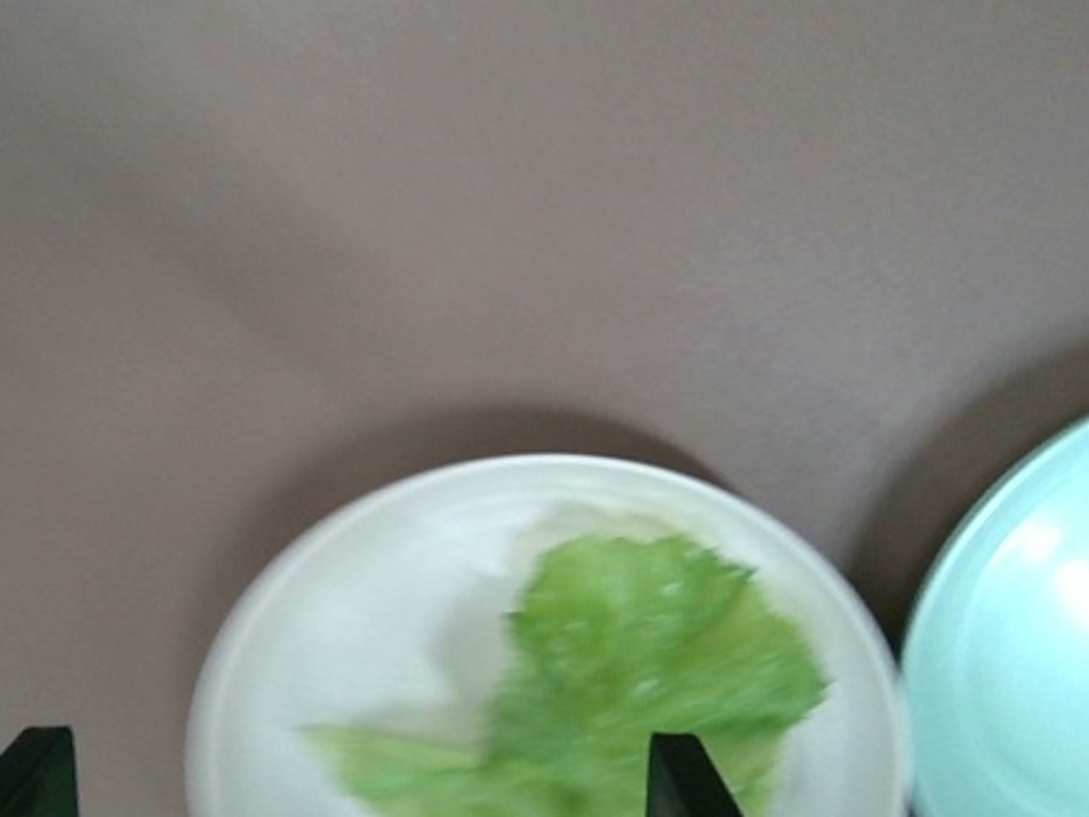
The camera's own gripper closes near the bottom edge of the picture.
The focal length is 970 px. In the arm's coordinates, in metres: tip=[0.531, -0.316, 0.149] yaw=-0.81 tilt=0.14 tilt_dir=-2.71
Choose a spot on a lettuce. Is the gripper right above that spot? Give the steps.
Lettuce: pixel (645, 635)
Where the gripper would land: (409, 522)
Error right in the picture ≈ 0.074 m
Error up in the picture ≈ -0.039 m
Picture right, in the arm's axes = (cos(yaw), sin(yaw)) = (cos(-0.81), sin(-0.81)) = (0.689, -0.724)
Picture up, in the arm's axes = (-sin(yaw), cos(yaw)) = (0.724, 0.689)
Move = error right * picture right + error up * picture up = 0.074 * (0.689, -0.724) + (-0.039) * (0.724, 0.689) = (0.023, -0.080) m
New position = tip + move = (0.531, -0.316) + (0.023, -0.080) = (0.554, -0.396) m
Distance to move = sqrt(0.023^2 + (-0.080)^2) = 0.083 m
Lined up (within 0.02 m)? 0.083 >= 0.02, so no
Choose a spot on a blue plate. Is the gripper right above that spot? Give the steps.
Blue plate: pixel (1060, 635)
Where the gripper would land: (409, 522)
Error right in the picture ≈ 0.206 m
Error up in the picture ≈ -0.043 m
Picture right, in the arm's axes = (cos(yaw), sin(yaw)) = (cos(-0.81), sin(-0.81)) = (0.689, -0.724)
Picture up, in the arm's axes = (-sin(yaw), cos(yaw)) = (0.724, 0.689)
Move = error right * picture right + error up * picture up = 0.206 * (0.689, -0.724) + (-0.043) * (0.724, 0.689) = (0.111, -0.179) m
New position = tip + move = (0.531, -0.316) + (0.111, -0.179) = (0.642, -0.495) m
Distance to move = sqrt(0.111^2 + (-0.179)^2) = 0.211 m
Lined up (within 0.02 m)? 0.211 >= 0.02, so no
